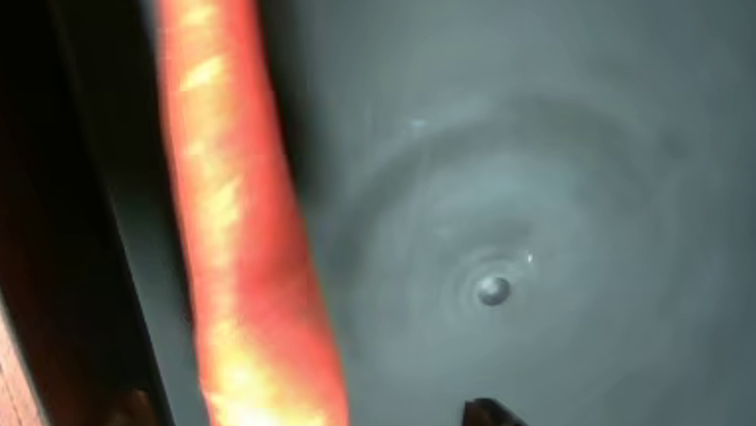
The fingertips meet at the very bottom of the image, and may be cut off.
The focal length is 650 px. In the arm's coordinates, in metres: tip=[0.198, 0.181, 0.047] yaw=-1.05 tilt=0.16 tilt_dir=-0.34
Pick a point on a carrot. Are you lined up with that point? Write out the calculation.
Carrot: at (274, 385)
Going straight down, the gripper lands at: (289, 345)
Gap right in the image ≈ -0.003 m
Gap up in the image ≈ -0.007 m
Image right, in the arm's axes = (cos(yaw), sin(yaw)) = (cos(-1.05), sin(-1.05)) = (0.498, -0.867)
Image up, in the arm's axes = (-sin(yaw), cos(yaw)) = (0.867, 0.498)
Move = gap right × image right + gap up × image up = -0.003 × (0.498, -0.867) + (-0.007) × (0.867, 0.498) = (-0.008, -0.001) m
Target = tip + move = (0.198, 0.181) + (-0.008, -0.001) = (0.190, 0.180) m
Distance to move = √((-0.008)² + (-0.001)²) = 0.008 m
Lined up (within 0.02 m)? 0.008 < 0.02, so yes
